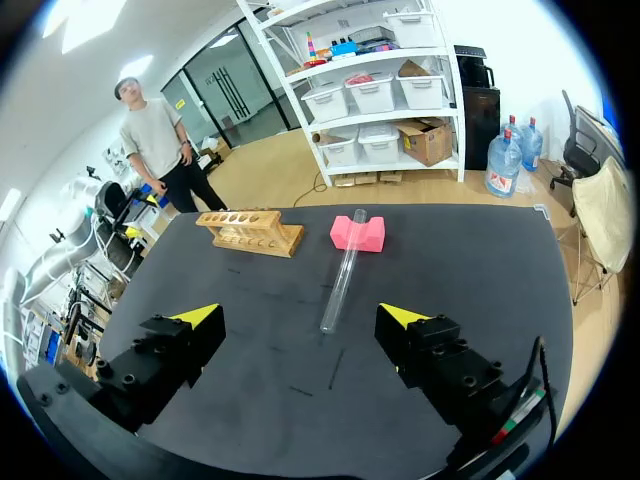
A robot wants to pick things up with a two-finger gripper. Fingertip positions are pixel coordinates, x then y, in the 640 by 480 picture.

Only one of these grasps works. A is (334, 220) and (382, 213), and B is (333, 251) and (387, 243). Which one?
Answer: B

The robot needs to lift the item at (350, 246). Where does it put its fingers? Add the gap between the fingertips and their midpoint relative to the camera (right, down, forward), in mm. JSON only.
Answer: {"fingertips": [[337, 270], [361, 274]], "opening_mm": 40, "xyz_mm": [65, 60, 313]}

